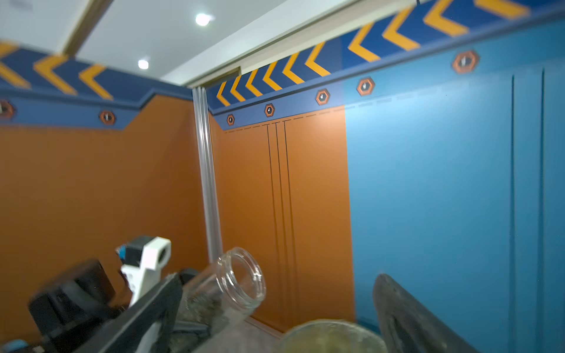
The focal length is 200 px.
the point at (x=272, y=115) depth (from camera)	70.2 centimetres
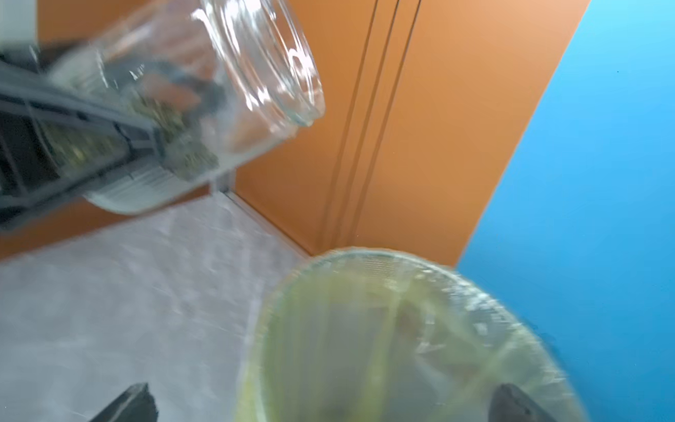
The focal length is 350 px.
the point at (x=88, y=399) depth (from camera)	44.8 centimetres
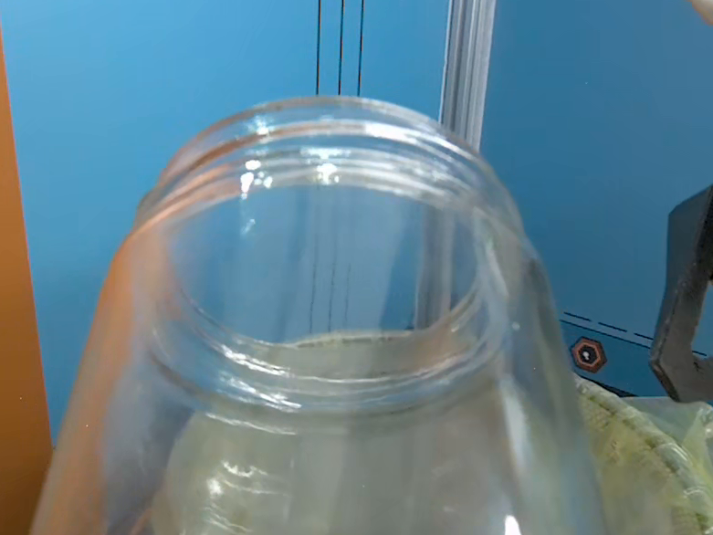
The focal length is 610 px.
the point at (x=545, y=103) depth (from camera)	79.7 centimetres
